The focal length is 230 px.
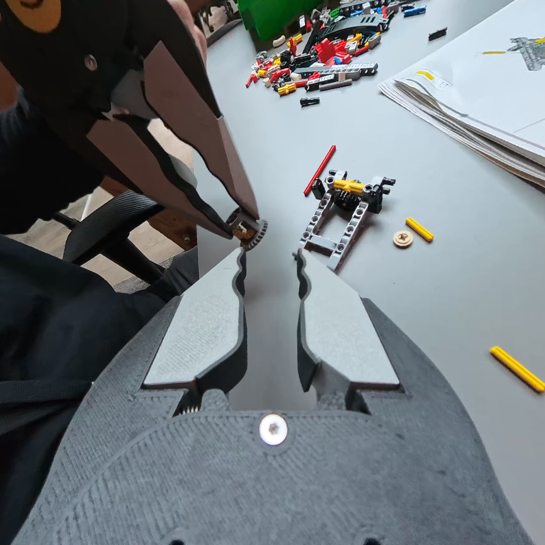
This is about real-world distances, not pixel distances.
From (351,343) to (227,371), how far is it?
4.1cm

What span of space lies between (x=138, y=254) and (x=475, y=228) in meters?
0.511

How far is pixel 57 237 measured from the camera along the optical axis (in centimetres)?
191.0

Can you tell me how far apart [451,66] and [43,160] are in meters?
0.419

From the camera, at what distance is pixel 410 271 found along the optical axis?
0.158 metres

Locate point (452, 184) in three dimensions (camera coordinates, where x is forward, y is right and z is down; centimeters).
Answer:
(17.3, 13.6, -6.7)

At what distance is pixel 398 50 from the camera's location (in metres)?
0.262

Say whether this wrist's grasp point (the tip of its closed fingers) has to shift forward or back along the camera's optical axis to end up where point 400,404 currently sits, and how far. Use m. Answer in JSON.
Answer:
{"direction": "back", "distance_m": 0.094}

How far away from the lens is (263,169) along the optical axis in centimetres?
26.7

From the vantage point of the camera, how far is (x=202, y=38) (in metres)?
0.159

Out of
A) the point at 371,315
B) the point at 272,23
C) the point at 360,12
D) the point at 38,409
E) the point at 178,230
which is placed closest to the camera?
the point at 371,315

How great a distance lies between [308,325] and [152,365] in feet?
0.166

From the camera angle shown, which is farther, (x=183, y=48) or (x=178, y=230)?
(x=178, y=230)

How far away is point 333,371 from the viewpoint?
0.217 feet

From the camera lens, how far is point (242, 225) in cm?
16.6

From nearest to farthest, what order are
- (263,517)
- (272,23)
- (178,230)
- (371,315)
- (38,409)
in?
(263,517) → (371,315) → (38,409) → (272,23) → (178,230)

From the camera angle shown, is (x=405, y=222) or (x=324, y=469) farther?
(x=405, y=222)

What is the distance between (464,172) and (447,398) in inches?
7.31

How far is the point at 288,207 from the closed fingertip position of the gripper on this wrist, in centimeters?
9.1

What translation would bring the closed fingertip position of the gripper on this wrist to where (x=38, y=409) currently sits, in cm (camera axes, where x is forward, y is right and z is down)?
(1.5, -17.2, 11.5)

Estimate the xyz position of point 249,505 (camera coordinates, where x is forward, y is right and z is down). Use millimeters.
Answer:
(40, -4, 40)

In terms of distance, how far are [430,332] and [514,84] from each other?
21.3cm

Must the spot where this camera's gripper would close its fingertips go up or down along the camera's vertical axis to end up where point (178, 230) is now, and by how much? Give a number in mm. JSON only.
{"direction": "up", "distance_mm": 180}

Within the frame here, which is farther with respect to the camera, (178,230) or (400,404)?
(178,230)

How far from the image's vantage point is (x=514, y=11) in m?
0.219

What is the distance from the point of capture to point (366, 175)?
8.14 inches

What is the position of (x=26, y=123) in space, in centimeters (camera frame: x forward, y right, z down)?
(22.1, -23.7, -14.3)
